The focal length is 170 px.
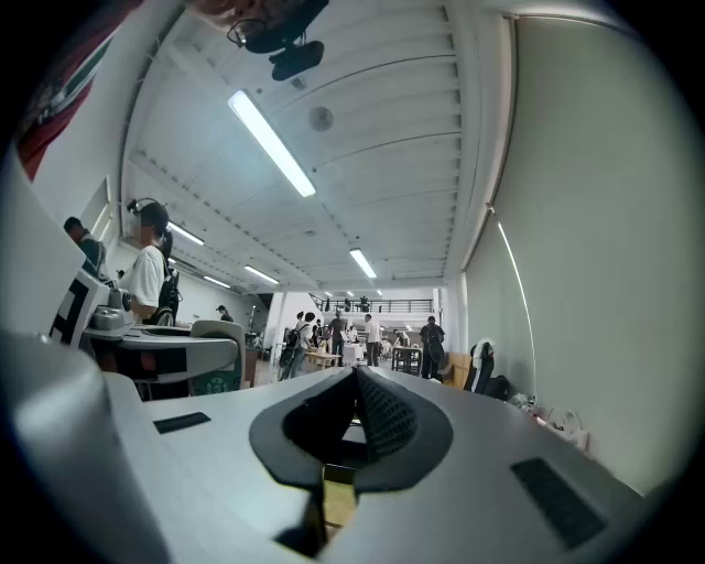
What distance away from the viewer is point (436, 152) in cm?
167.0

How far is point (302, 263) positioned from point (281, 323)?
89.92 inches

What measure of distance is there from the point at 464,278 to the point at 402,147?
3105 millimetres

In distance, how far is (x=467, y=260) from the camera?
10.633ft

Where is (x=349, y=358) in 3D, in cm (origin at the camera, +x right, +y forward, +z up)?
(-20.0, 520.7, -256.9)

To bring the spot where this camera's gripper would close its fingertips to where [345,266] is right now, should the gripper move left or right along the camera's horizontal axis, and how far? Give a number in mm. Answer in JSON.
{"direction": "left", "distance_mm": 294}

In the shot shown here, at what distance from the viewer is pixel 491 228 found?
200.8 centimetres

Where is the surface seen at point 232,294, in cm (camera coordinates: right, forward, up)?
(-495.3, 580.7, -54.7)

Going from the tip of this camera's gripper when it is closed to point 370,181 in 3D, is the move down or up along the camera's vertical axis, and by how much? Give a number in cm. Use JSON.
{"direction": "up", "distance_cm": 153.9}

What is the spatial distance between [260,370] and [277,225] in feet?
13.582

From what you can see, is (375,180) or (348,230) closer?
(375,180)

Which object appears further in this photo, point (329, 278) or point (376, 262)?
point (329, 278)

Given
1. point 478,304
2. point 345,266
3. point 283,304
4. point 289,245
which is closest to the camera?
point 478,304

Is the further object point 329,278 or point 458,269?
point 329,278

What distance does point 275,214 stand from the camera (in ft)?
9.921

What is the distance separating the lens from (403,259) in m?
4.207

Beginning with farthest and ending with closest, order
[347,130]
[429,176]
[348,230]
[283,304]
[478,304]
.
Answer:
[283,304] → [348,230] → [478,304] → [429,176] → [347,130]

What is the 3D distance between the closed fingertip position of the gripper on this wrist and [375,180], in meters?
2.636

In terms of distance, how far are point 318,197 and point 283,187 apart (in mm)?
617

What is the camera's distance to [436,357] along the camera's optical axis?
3.727m

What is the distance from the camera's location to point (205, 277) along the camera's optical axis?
533.5 cm

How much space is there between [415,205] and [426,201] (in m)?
0.200

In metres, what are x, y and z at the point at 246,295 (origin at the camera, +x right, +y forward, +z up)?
(-4.488, 6.079, -0.601)

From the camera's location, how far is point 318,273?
542.6 centimetres

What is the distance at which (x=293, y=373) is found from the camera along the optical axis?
12.368 ft

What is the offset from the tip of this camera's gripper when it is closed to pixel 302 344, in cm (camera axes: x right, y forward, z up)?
(-135.5, 387.3, -155.9)

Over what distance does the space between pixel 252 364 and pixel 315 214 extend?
126.97 inches
